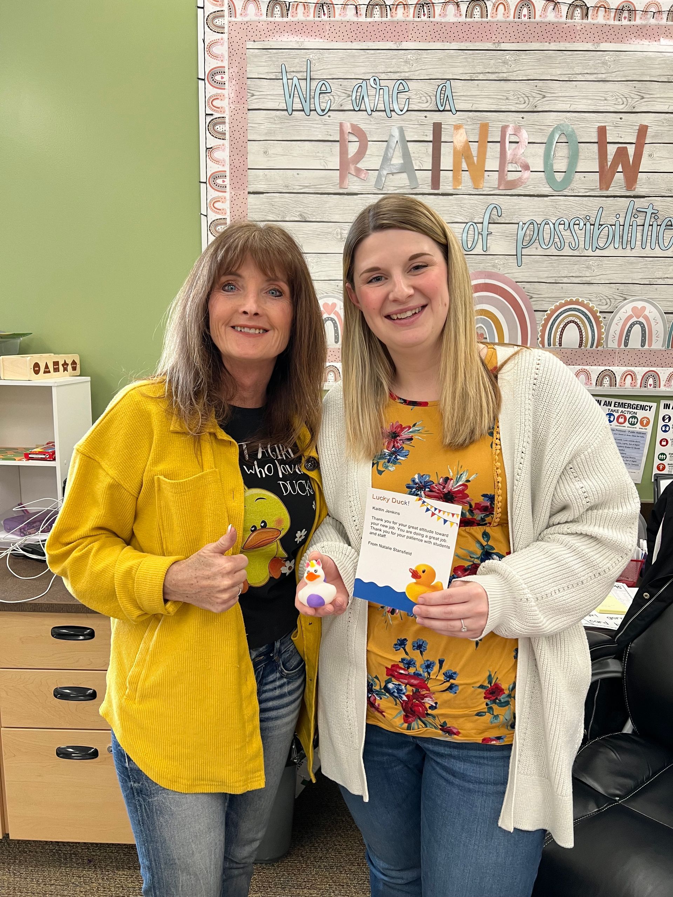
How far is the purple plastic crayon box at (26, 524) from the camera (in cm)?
212.1
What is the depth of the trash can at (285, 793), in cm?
187.3
